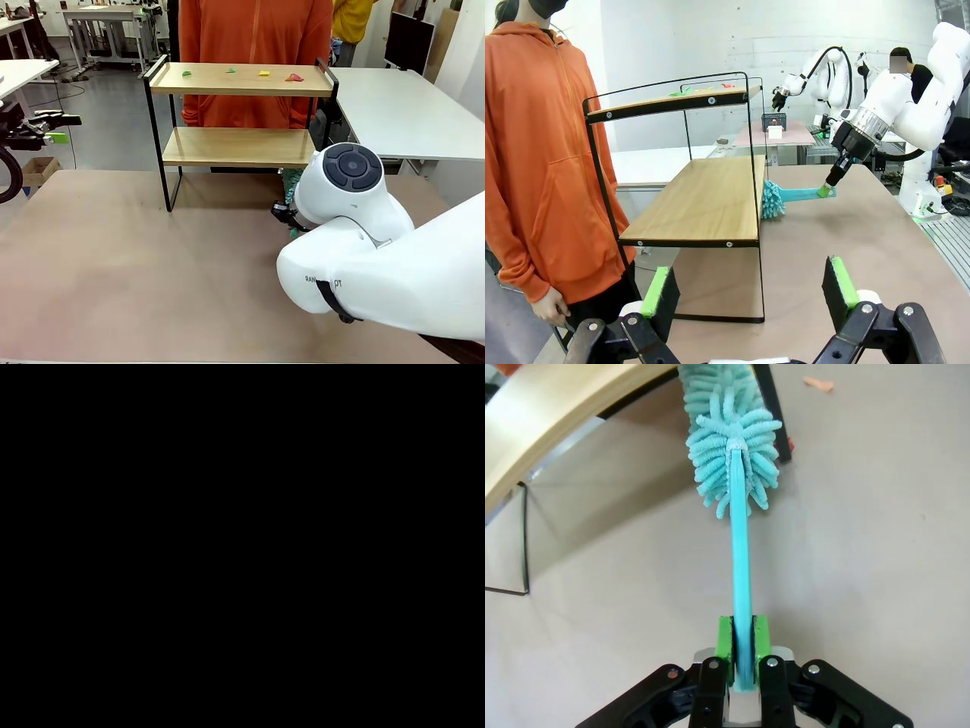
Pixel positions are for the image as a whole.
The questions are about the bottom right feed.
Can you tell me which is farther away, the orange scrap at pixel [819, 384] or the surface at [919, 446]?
orange scrap at pixel [819, 384]
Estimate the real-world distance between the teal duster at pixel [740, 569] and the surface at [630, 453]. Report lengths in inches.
10
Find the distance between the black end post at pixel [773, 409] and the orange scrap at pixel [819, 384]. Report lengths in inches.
6
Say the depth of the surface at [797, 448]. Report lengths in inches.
10
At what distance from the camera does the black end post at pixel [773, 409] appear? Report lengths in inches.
6
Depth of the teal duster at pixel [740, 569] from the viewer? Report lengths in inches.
6
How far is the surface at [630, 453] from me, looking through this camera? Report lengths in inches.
13
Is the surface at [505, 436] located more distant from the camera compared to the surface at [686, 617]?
no
